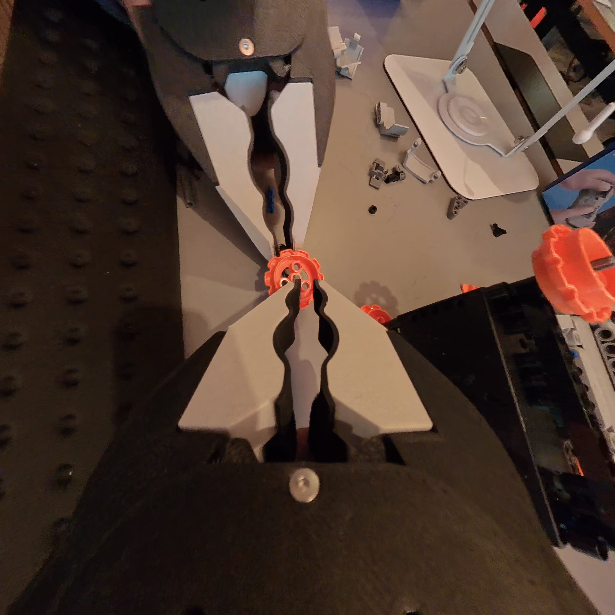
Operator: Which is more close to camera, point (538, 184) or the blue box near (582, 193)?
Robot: The blue box near (582, 193)
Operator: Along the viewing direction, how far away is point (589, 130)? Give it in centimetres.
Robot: 20.0 centimetres
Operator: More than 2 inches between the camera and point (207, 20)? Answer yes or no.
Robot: Yes
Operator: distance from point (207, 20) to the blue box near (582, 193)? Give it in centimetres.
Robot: 40.5 centimetres
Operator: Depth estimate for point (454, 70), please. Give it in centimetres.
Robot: 34.2 centimetres
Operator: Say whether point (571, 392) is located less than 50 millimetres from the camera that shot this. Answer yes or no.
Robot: No
